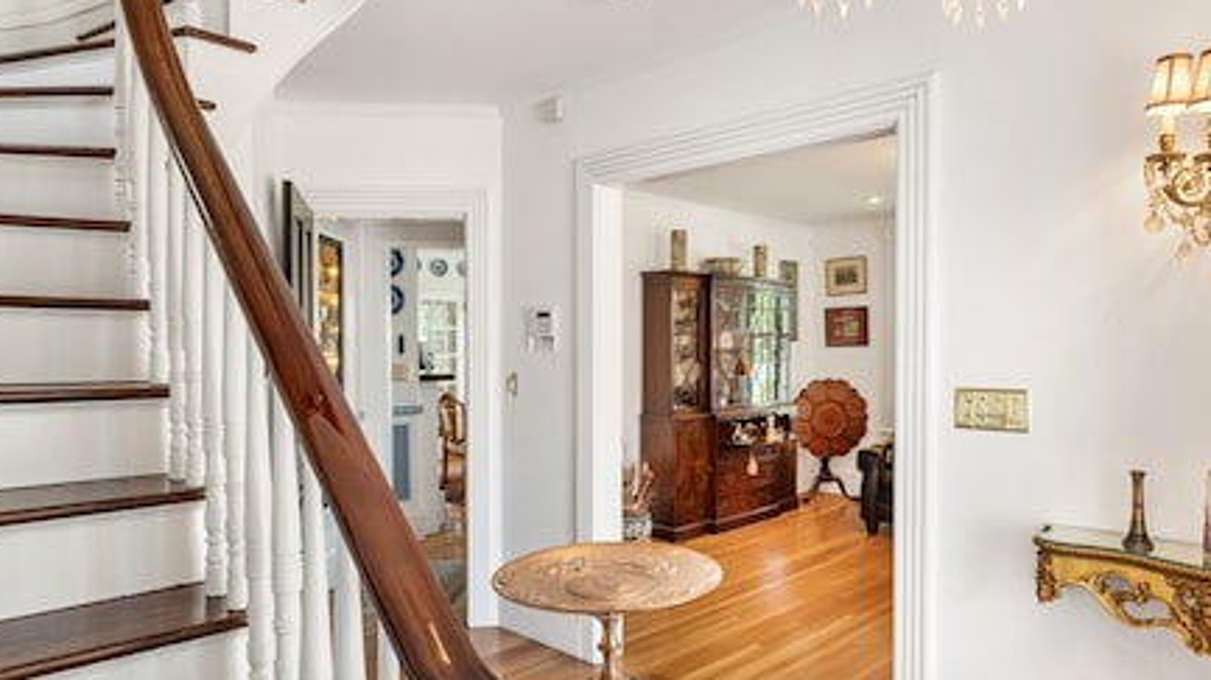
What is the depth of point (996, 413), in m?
2.09
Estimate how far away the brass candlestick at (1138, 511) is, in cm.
177.7
